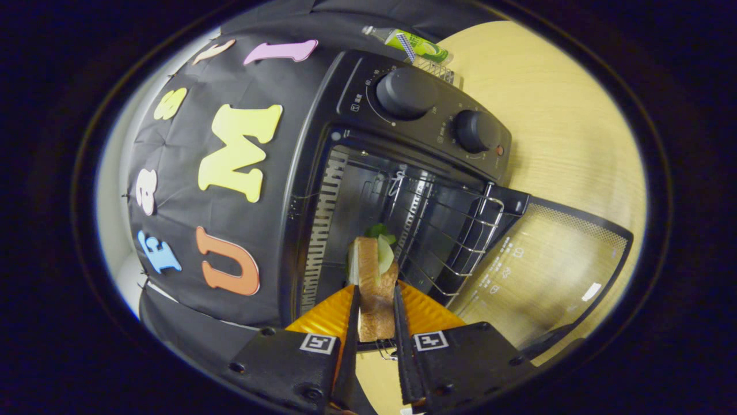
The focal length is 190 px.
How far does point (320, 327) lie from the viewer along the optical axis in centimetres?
7.7

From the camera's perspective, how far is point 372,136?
103 millimetres

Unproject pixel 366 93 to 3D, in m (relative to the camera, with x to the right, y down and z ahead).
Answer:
(-0.004, -0.080, 0.086)

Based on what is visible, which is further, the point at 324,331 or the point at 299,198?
the point at 299,198

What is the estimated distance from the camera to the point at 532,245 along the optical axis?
12.5 cm

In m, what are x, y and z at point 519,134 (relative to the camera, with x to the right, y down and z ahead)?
(0.165, -0.105, 0.145)

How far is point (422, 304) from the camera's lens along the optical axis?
0.101 m

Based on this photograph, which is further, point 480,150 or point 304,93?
point 304,93

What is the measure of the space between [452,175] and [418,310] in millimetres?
114

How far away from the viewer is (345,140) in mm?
98

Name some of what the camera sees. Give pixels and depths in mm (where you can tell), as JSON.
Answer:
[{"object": "silver wire rack", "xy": [460, 230]}, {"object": "black metal toaster oven", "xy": [322, 173], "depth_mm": 100}]

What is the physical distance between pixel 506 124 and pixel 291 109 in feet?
1.842

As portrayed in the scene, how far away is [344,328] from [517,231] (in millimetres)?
175

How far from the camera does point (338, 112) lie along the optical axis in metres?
0.087

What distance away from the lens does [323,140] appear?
0.093 meters

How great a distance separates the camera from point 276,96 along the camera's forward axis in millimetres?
427

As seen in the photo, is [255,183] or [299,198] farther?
[255,183]

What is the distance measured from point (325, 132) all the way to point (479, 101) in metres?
0.261
